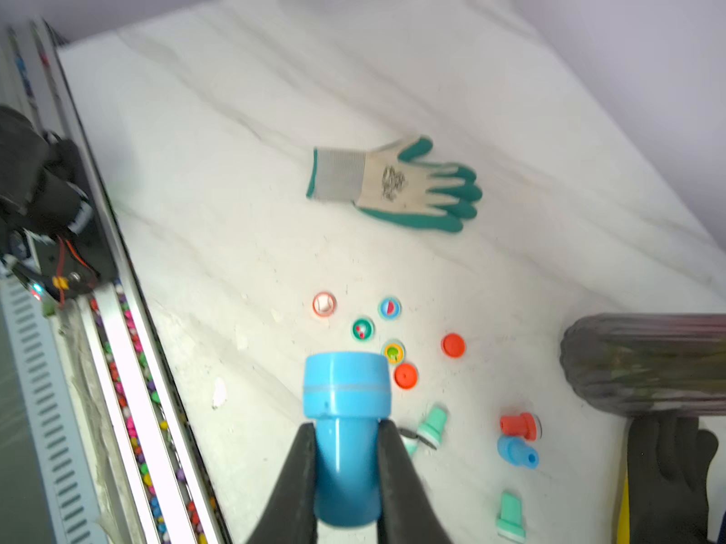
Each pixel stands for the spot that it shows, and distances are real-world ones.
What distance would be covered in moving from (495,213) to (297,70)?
0.348 m

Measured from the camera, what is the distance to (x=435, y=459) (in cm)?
33.8

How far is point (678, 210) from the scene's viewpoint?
0.466 m

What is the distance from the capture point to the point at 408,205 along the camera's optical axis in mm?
401

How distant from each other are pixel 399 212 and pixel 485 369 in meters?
0.204

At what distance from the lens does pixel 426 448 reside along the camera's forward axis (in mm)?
339

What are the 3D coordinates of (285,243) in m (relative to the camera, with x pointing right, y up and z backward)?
(-0.098, 0.034, -0.376)

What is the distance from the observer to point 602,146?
0.480m

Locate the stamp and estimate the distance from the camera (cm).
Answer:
(344,382), 8.3 cm

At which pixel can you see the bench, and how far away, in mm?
(242,141), 405 mm

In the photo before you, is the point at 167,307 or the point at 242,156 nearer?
the point at 167,307

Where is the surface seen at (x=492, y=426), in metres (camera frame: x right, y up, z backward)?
(0.143, -0.161, -0.355)

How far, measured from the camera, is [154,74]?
1.363 ft

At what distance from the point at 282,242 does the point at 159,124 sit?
0.235m

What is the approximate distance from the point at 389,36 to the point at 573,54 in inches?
12.03

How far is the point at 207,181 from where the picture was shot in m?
0.384

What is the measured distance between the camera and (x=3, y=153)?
9.37 inches

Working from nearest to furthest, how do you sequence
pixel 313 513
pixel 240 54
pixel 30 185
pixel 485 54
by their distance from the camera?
pixel 313 513 < pixel 30 185 < pixel 240 54 < pixel 485 54

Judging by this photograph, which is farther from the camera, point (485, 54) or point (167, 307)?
point (485, 54)

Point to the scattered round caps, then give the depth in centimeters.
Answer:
[405,375], 35.4 centimeters
